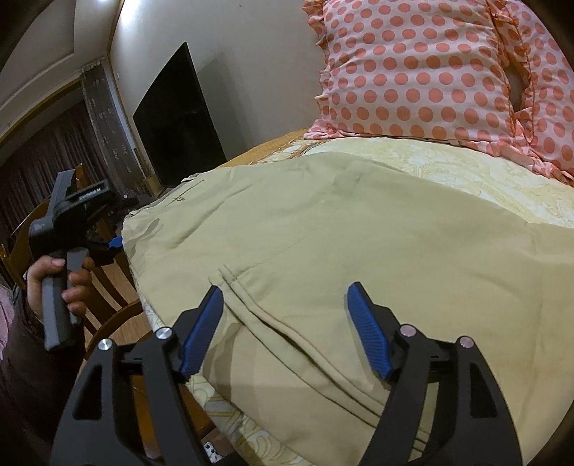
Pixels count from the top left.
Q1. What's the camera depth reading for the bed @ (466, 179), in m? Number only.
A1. 0.186

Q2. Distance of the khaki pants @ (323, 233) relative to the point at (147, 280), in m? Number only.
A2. 0.161

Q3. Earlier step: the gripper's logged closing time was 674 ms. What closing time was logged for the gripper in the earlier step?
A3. The logged closing time was 674 ms.

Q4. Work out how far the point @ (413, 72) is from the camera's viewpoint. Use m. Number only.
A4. 0.266

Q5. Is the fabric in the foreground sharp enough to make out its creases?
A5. Yes, the foreground fabric is in focus and its creases are clearly visible.

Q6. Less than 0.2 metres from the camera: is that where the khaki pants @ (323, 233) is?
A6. Yep

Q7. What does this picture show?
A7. Two blue-and-black gripper fingers reach toward khaki fabric spread over a bed with pink polka-dot upholstery behind it, while a hand at the left holds a dark handheld device.

